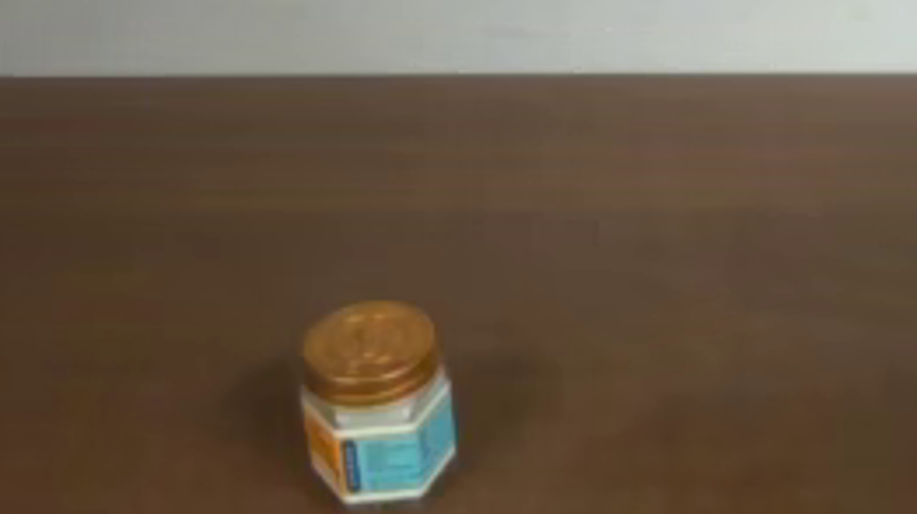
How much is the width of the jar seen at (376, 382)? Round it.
4 centimetres
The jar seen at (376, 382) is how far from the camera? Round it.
32 centimetres
